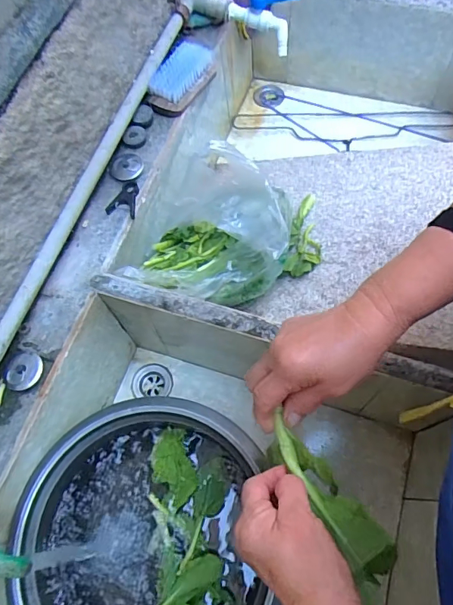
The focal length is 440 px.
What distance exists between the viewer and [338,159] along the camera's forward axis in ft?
2.274

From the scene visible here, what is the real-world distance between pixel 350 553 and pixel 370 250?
374 millimetres

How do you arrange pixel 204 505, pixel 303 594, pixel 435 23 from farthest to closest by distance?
pixel 435 23 → pixel 204 505 → pixel 303 594

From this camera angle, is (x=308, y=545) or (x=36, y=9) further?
(x=36, y=9)

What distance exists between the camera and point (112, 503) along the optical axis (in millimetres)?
541

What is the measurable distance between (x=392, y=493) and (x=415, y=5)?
2.601 ft

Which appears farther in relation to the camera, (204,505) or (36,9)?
(204,505)

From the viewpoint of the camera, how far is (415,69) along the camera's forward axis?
828 millimetres

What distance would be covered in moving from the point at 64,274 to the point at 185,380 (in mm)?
251

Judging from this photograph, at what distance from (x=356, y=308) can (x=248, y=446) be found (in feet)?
0.778

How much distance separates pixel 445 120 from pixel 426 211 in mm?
419

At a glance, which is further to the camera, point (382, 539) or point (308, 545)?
point (382, 539)

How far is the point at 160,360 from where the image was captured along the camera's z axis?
0.704 meters

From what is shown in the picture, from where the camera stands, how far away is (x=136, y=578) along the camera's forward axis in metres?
0.509

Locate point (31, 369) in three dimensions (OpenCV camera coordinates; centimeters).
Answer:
(-22.8, 7.8, 50.9)

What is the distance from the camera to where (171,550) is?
52.2cm

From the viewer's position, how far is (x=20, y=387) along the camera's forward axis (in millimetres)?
499

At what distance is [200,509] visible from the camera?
0.532 metres

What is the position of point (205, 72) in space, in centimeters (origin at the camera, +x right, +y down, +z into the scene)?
(-3.3, -36.3, 68.7)

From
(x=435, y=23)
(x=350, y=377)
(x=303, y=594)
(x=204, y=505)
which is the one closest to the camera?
(x=303, y=594)

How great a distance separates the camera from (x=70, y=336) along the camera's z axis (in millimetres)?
531

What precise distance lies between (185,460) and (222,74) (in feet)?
2.238

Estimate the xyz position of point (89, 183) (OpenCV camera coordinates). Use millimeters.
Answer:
(-178, -155, 567)
